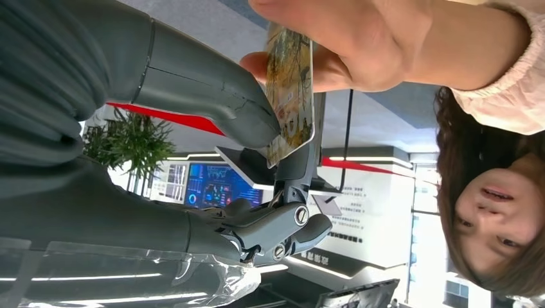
[request] Which sits closer to the camera, the surface at x=195, y=31 or the surface at x=338, y=222, in this frame?
[reply] the surface at x=195, y=31
[request] camera to the surface at x=139, y=149 distance pls
[reply] about 8.7 ft
[request] Measure the surface at x=195, y=31 to the surface at x=139, y=149, straight line.
[reply] about 4.3 ft
